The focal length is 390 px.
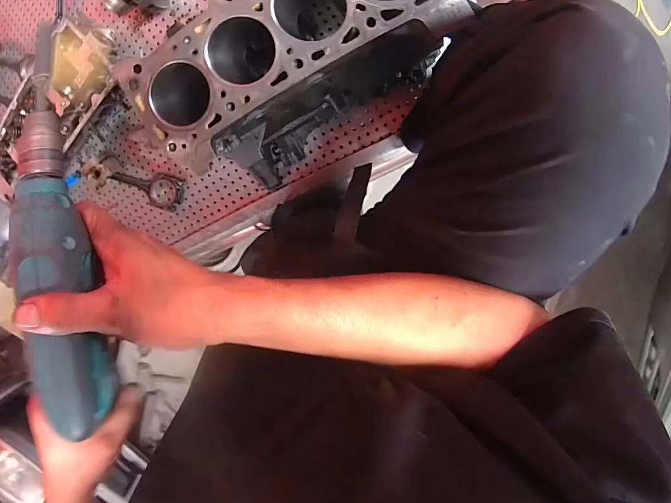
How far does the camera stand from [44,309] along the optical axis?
158 millimetres

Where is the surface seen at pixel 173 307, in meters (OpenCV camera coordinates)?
(-0.087, 0.031, 0.199)

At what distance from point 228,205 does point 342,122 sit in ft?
0.827

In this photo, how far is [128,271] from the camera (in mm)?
197

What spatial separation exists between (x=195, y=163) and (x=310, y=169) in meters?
0.277

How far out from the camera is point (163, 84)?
1.296 ft

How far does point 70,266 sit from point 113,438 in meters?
0.145

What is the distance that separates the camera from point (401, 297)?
0.250 metres

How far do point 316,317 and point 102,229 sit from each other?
0.143 metres

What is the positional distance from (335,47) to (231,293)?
25.1 cm

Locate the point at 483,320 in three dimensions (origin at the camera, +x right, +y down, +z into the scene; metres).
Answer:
(0.101, 0.045, 0.247)

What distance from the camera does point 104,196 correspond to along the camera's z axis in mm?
687

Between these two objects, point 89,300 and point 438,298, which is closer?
point 89,300

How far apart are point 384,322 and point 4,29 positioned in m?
0.912

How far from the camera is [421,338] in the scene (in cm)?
24.2

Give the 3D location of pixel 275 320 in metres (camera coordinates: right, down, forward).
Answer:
(-0.034, 0.040, 0.224)

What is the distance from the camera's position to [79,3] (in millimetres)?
507

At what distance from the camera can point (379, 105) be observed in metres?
0.587

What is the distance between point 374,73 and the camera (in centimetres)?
52.9
